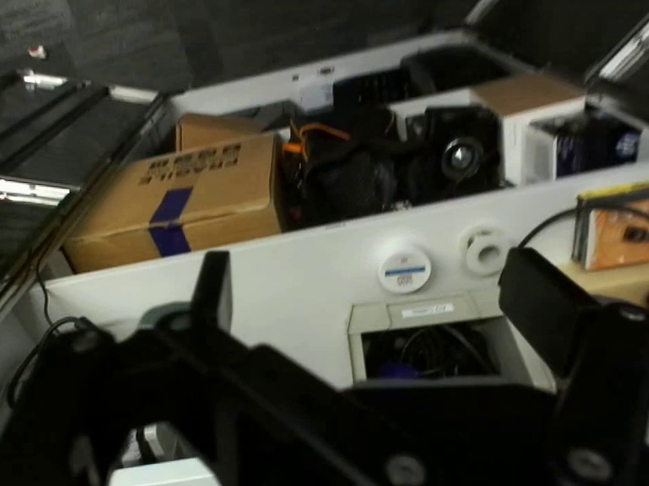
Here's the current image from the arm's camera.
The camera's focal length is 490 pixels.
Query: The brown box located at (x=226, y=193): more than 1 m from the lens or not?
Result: no
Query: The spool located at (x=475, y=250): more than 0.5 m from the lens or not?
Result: yes
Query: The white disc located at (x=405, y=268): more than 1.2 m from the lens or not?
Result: no
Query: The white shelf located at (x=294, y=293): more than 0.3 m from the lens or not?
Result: yes
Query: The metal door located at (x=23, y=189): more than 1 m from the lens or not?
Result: no
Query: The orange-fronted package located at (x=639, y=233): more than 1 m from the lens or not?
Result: no
